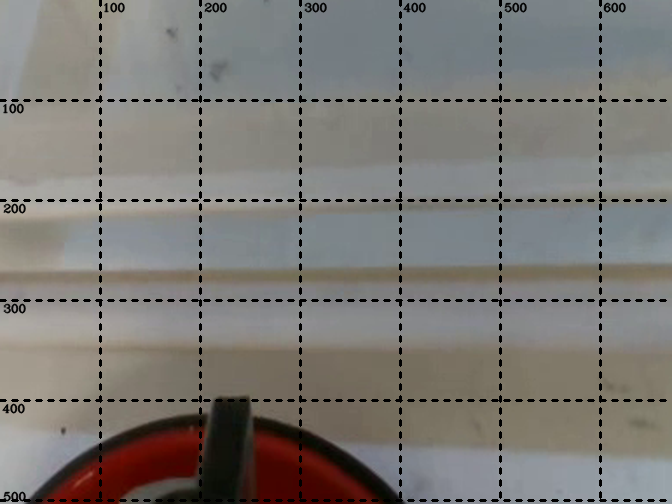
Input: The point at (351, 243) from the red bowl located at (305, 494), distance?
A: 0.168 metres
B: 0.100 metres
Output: B
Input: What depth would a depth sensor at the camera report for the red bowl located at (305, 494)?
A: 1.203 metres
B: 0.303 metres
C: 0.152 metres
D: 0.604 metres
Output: B
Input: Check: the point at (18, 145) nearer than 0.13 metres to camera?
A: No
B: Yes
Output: A
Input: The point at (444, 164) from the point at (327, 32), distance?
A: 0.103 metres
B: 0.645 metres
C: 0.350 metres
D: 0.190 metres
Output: D
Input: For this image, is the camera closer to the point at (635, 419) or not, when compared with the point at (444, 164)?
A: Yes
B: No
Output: B
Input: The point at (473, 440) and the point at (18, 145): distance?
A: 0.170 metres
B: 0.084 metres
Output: A
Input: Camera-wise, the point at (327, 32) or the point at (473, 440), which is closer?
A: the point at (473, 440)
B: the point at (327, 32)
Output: A
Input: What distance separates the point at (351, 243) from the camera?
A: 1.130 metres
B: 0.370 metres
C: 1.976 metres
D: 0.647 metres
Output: B
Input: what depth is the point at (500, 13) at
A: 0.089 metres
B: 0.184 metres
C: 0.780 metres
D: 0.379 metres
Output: D
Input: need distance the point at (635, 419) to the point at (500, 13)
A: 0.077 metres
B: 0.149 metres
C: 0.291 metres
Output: B
